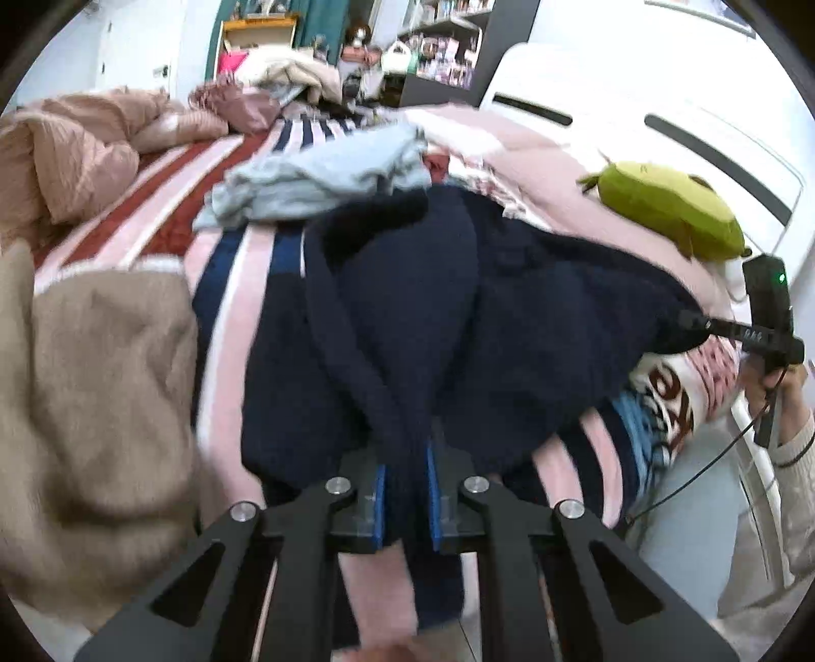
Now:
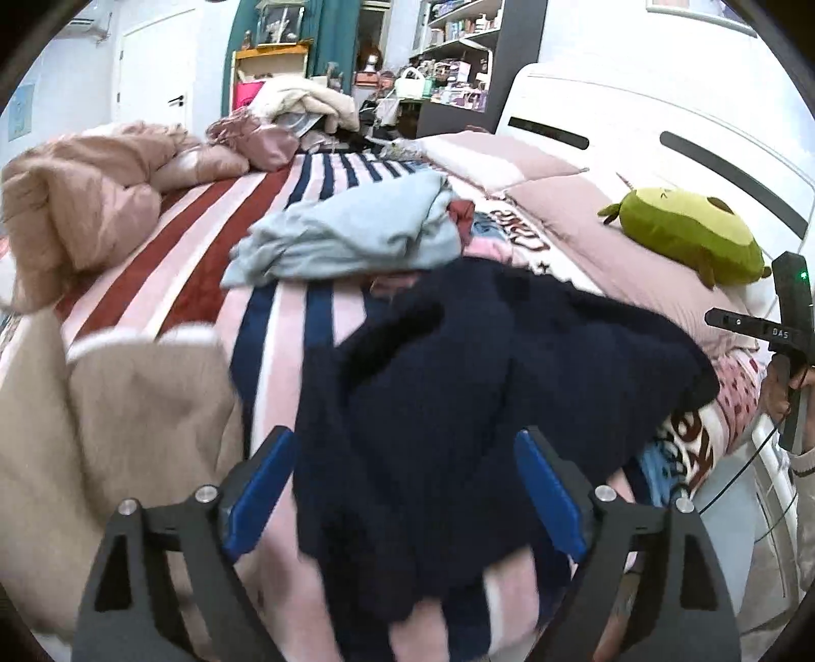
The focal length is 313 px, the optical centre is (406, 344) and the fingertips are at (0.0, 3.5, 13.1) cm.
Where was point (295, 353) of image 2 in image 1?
[259, 283]
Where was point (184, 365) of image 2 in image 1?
[145, 288]
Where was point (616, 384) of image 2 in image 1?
[592, 325]
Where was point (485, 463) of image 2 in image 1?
[454, 396]
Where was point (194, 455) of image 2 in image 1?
[143, 371]
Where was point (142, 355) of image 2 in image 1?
[105, 279]
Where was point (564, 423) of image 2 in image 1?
[537, 356]
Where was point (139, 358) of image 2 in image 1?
[102, 281]
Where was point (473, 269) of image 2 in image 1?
[442, 195]
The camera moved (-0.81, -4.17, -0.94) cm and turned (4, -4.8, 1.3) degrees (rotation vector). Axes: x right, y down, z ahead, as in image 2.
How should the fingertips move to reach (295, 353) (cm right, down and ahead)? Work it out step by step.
In image 1: (259, 283)
Lens distortion: too large to triangulate
Estimated depth ≈ 28.4 cm
Right of the camera ≈ -10.5 cm
Down from the camera ≈ 0.9 cm
Offset = (right, down, depth) − fingertips = (-10.5, 0.9, 28.4) − (0.0, 3.5, 13.1) = (-10.5, -2.6, 15.3) cm
Between the fingers? no
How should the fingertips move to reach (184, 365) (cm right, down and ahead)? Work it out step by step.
In image 1: (145, 288)
Lens distortion: too large to triangulate
Estimated depth ≈ 19.7 cm
Right of the camera ≈ -17.2 cm
Down from the camera ≈ 1.7 cm
Offset = (right, down, depth) − fingertips = (-17.2, 1.7, 19.7) − (0.0, 3.5, 13.1) = (-17.2, -1.8, 6.6) cm
Between the fingers? no
